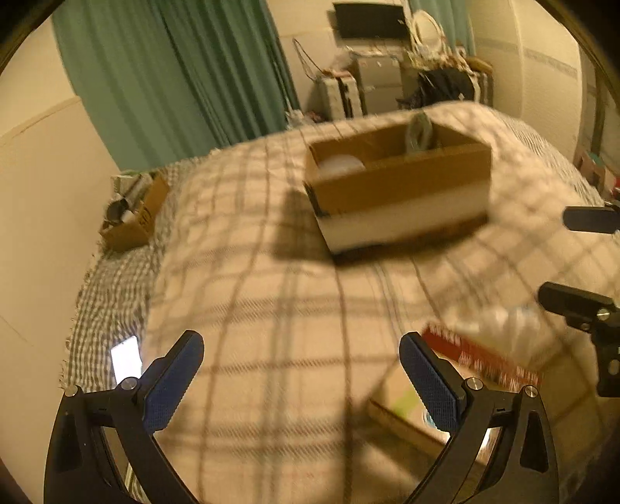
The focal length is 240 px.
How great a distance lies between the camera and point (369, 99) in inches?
65.23

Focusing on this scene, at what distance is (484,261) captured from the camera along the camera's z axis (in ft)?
0.647

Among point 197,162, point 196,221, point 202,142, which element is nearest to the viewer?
point 196,221

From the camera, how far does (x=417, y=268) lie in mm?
248

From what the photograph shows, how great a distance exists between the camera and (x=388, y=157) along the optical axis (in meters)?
0.360

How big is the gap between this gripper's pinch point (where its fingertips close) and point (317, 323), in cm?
5.4

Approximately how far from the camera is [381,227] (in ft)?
0.790

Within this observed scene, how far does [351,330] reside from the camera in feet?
0.585

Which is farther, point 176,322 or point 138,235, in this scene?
point 138,235

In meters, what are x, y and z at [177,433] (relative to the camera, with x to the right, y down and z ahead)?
(-0.091, 0.124, 0.126)

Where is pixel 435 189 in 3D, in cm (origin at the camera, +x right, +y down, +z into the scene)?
(14.0, -7.8, 21.0)

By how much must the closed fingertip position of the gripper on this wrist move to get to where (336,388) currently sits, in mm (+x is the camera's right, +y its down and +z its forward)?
(24, 47, 11)

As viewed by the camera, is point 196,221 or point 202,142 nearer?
point 196,221

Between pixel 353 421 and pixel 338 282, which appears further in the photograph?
pixel 338 282

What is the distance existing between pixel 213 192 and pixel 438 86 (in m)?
1.539

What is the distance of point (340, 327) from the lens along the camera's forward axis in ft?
0.588

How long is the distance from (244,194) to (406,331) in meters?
0.316

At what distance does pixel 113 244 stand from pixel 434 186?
71.2 centimetres

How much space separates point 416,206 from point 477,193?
0.087m

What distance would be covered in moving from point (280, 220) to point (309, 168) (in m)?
0.085

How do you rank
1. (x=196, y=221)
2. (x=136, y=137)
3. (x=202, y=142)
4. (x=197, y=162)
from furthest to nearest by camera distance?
(x=202, y=142), (x=136, y=137), (x=197, y=162), (x=196, y=221)

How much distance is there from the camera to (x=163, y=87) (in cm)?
116.1

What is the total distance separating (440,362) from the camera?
0.076m

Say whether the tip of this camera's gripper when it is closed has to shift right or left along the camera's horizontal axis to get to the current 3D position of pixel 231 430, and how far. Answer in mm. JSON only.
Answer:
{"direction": "left", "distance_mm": 44}

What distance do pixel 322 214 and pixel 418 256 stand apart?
12.8cm

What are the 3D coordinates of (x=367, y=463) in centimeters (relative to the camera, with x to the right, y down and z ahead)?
(4.0, 11.8, 10.1)

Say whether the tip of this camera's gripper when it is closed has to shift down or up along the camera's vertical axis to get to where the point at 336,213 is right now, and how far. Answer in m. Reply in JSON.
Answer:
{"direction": "up", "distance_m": 0.086}
